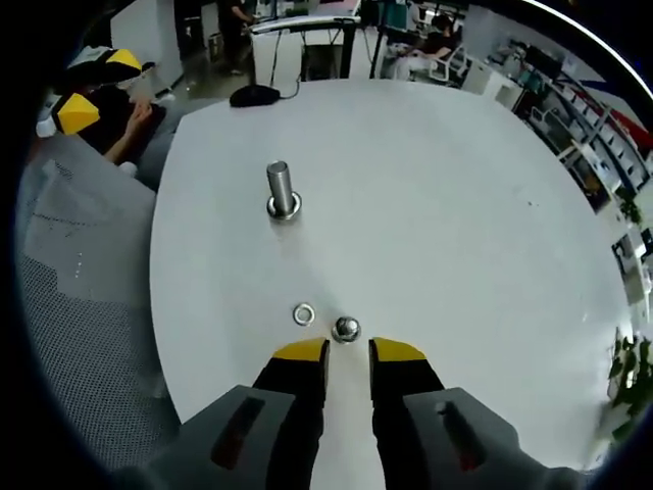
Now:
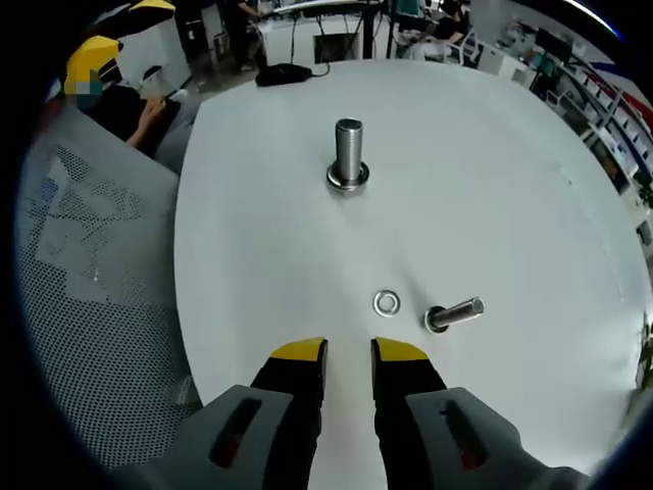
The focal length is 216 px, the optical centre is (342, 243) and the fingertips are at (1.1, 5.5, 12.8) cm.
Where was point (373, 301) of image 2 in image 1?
[293, 313]
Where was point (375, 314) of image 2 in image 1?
[297, 324]
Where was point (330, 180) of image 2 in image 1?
[268, 209]
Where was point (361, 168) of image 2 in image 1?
[295, 199]
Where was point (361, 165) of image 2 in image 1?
[295, 197]
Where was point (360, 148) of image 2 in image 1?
[290, 185]
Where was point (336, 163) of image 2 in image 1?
[272, 197]
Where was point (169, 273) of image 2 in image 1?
[144, 278]
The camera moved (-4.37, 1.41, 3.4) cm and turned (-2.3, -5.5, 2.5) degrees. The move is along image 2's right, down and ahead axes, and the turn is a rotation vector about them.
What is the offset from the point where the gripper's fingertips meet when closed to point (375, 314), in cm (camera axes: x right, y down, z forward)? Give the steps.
Match in image 1: (297, 324)
Lens distortion: too large to triangulate
Estimated depth ≈ 14.2 cm
Right of the camera ≈ 2.3 cm
Down from the camera ≈ 5.0 cm
From the fingertips = (right, down, depth) - fingertips = (2.3, 5.0, 14.2) - (1.1, 5.5, 12.8) = (1.2, -0.5, 1.4) cm
If I closed now, would that point be between the fingertips? maybe
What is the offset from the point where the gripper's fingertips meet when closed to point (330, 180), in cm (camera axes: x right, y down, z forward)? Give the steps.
Match in image 1: (268, 209)
Lens distortion: small
Without the rotation = (268, 209) rotated by (2.3, 5.5, -2.5) degrees = (289, 204)
Disparity in x = 289 - 330 = -41 px
Pixels from centre = 289 - 342 = -53 px
Depth = (focal length × move right - pixels from centre × move ahead) / disparity = (216 × (-4.37) - (-53) × 3.4) / (-41) = (-943.92 - (-180.2)) / (-41) = -763.72 / (-41) = 18.6 cm
Right of the camera ≈ -1.1 cm
Down from the camera ≈ -5.6 cm
From the fingertips = (right, down, depth) - fingertips = (-1.1, -5.6, 18.6) - (1.1, 5.5, 12.8) = (-2.2, -11.1, 5.8) cm
If I closed now, would that point be between the fingertips? no
